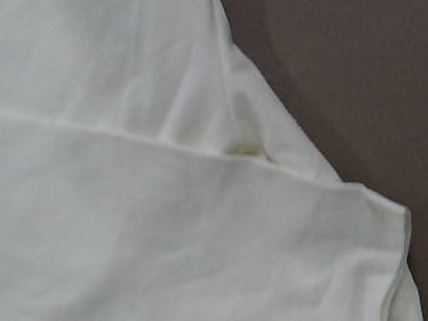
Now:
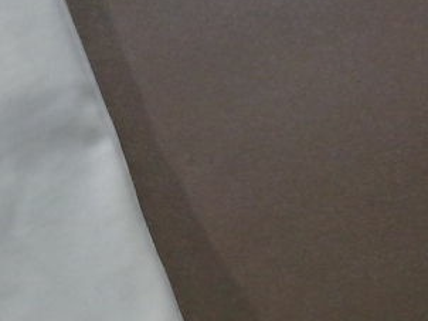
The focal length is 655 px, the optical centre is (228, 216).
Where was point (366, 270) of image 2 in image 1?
[422, 9]
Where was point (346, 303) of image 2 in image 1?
[409, 28]
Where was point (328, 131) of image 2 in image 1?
out of view
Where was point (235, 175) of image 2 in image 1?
out of view
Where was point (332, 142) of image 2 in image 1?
out of view
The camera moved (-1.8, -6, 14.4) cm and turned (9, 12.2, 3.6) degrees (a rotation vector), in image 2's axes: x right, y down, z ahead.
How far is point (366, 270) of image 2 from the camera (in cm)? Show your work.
Match in image 1: (422, 9)
Lens distortion: small
With the camera's turn undone = (422, 9) rotated by (-9, -12.2, -3.6) degrees = (264, 117)
Parallax in y = 117 - 270 = -153 px
Pixels from centre = 117 - 216 = -99 px
Depth = (focal length * move down - pixels from centre * move ahead) / parallax = (655 * (-6) - (-99) * 14.4) / (-153) = (-3930 - (-1425.6)) / (-153) = -2504.4 / (-153) = 16.4 cm
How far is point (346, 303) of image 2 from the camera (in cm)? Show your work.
Match in image 1: (409, 28)
Lens distortion: small
With the camera's turn undone = (409, 28) rotated by (-9, -12.2, -3.6) degrees = (254, 134)
Parallax in y = 134 - 303 = -169 px
Pixels from centre = 134 - 216 = -82 px
Depth = (focal length * move down - pixels from centre * move ahead) / parallax = (655 * (-6) - (-82) * 14.4) / (-169) = (-3930 - (-1180.8)) / (-169) = -2749.2 / (-169) = 16.3 cm
